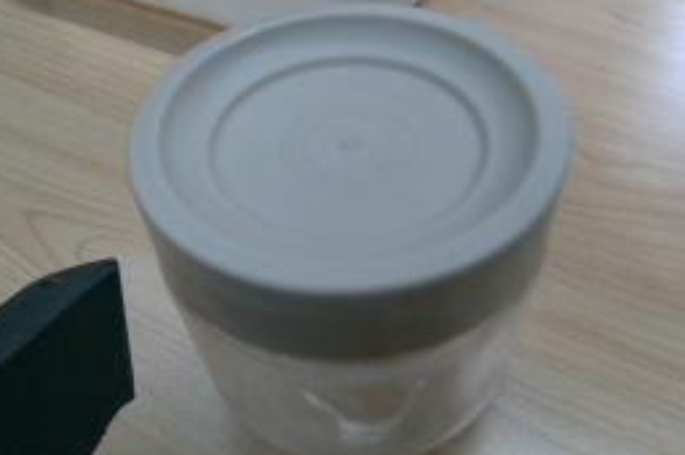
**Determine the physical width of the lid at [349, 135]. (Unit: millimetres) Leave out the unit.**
70

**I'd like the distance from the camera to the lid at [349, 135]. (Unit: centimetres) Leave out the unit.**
11.1

